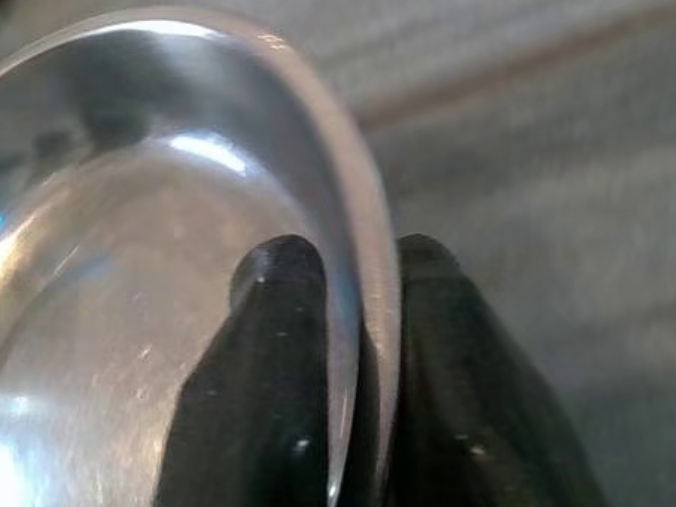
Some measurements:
Input: depth from camera for pixel (188, 84)
I need it in centimetres.
Output: 13.2 cm
Input: Is pixel (484, 94) more distant from the camera than 5 cm? Reply YES or NO.
Output: YES
Input: What's the as-the-crow-flies distance from pixel (78, 124) to pixel (84, 257)? I need it in centimetres.
Output: 3.5 cm
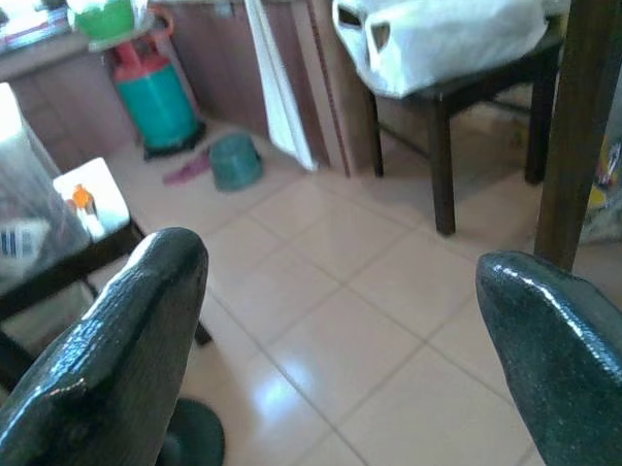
Input: depth from camera for pixel (604, 423)
I need it in centimetres.
Output: 6.0 cm
Input: Is pixel (173, 263) more distant from the camera than 4 cm? Reply YES or NO.
Output: YES
Input: What's the as-the-crow-flies distance from pixel (334, 298) to pixel (201, 431)? I need it in centimetres.
Output: 41.9 cm
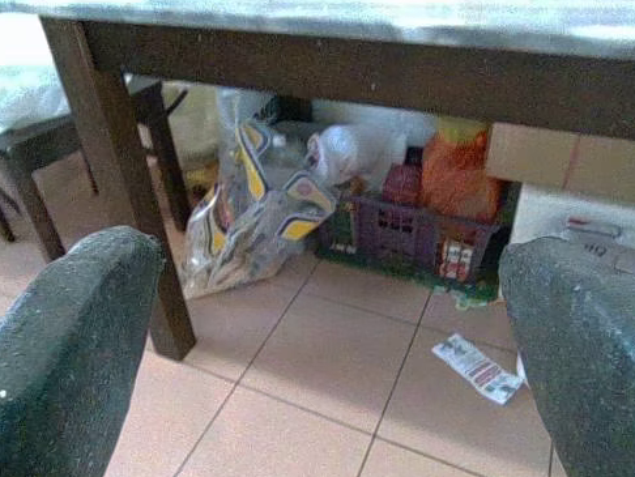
Input: depth from camera for pixel (579, 396)
I need it in centimetres.
Output: 7.8 cm
Input: Is pixel (366, 43) more distant from the camera than 20 cm? Reply YES or NO.
Output: YES
Input: What's the as-the-crow-flies distance from pixel (461, 275) to pixel (170, 164)? I need it in centimetres.
Output: 70.9 cm
